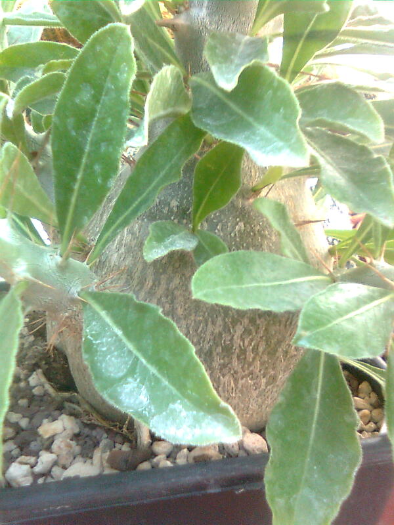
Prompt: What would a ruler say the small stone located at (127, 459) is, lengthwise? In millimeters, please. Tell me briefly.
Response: About 14 mm, I think.

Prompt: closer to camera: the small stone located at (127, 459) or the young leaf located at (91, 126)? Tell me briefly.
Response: Should be the young leaf.

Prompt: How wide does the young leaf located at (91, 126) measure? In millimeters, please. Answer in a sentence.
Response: I'd estimate 19 mm.

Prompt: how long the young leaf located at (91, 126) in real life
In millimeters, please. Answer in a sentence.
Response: It's about 61 mm long.

